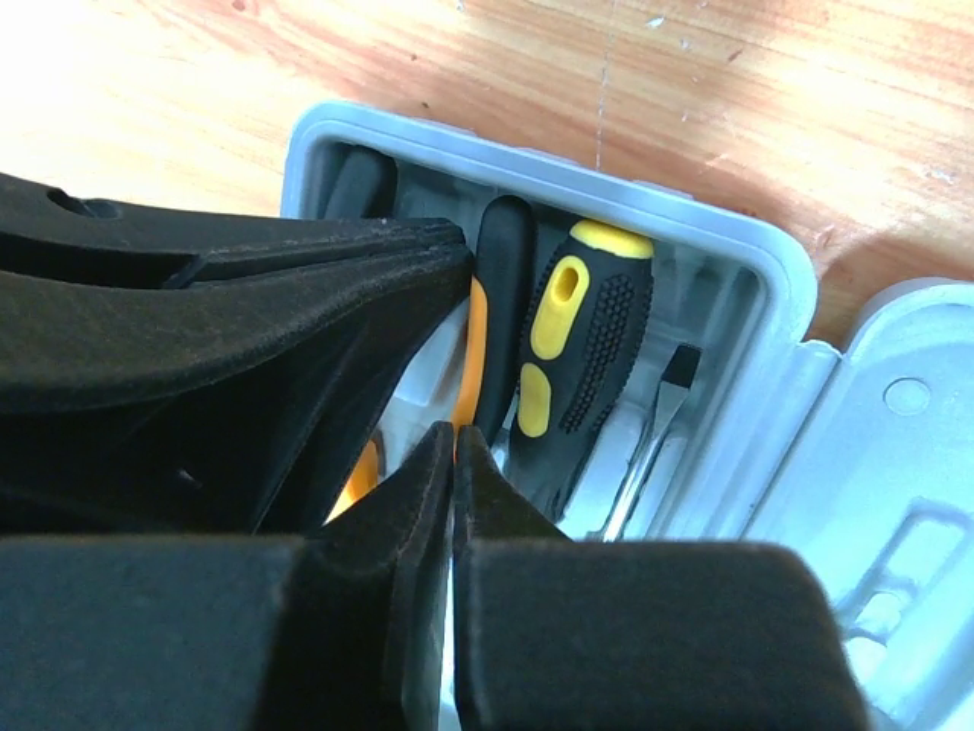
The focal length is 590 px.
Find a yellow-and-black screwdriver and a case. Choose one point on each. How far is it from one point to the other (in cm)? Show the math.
Yellow-and-black screwdriver: pixel (589, 305), depth ≈ 12.1 cm
Case: pixel (807, 445), depth ≈ 12.3 cm
Offset across the image ≈ 5.5 cm
Depth offset = 12.3 − 12.1 = 0.2 cm
Straight-line distance = √(offset across the image² + depth offset²) = √(5.5² + 0.2²) = 5.5 cm
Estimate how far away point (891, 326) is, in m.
0.115
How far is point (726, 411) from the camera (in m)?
0.122
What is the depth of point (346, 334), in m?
0.109
